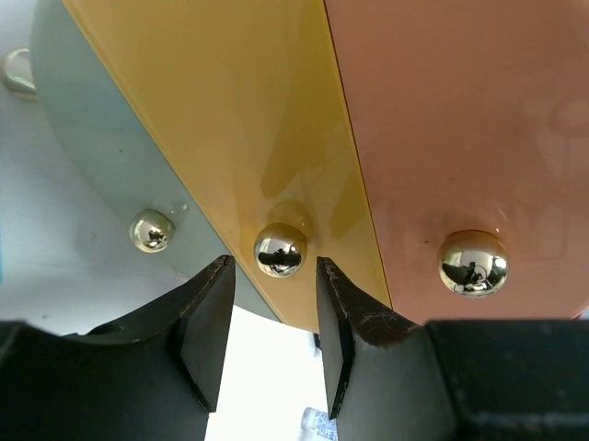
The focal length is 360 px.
What's the camera-distance offset of the surface at (171, 78) beyond the surface at (342, 39)?
approximately 0.024 m
What's the camera-distance offset of the surface at (233, 172) beyond the surface at (569, 179)?
approximately 0.040 m
What's the camera-distance offset of the surface at (99, 282) beyond the surface at (240, 102)?
approximately 0.120 m
In this image, is the surface at (335, 283) over 0.05 m away from the camera?
yes
What's the 3D distance the surface at (335, 283) to the surface at (342, 39)?
approximately 0.066 m
